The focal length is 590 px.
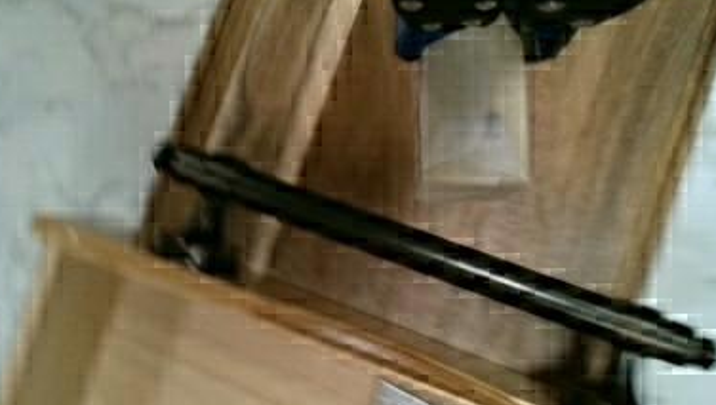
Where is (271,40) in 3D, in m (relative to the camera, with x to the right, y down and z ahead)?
(-0.058, -0.109, 0.395)

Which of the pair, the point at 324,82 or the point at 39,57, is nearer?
the point at 324,82

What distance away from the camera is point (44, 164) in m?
0.418

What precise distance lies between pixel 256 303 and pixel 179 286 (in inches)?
1.54

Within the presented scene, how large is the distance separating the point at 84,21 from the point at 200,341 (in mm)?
248

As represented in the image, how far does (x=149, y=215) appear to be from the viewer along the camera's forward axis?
398 mm

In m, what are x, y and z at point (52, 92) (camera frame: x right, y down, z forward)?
(-0.220, -0.080, 0.424)

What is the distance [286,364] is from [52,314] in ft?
0.442

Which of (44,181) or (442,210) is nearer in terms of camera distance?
(442,210)

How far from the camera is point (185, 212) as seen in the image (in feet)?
1.270

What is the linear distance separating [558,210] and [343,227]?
0.144 metres

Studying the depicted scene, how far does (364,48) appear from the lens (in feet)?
1.274

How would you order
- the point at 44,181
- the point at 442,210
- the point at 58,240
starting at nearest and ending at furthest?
the point at 58,240
the point at 442,210
the point at 44,181

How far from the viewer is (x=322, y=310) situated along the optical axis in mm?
366

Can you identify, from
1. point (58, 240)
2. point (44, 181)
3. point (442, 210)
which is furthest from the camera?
point (44, 181)

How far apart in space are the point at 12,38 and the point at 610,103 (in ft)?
1.382

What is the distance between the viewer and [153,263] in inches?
11.43

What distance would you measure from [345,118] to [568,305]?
0.179 meters

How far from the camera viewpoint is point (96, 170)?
1.359 feet

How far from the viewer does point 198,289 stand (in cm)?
29.0

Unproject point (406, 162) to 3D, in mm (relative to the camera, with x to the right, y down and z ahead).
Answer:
(31, -26, 378)

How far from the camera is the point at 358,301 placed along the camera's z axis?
37.7cm
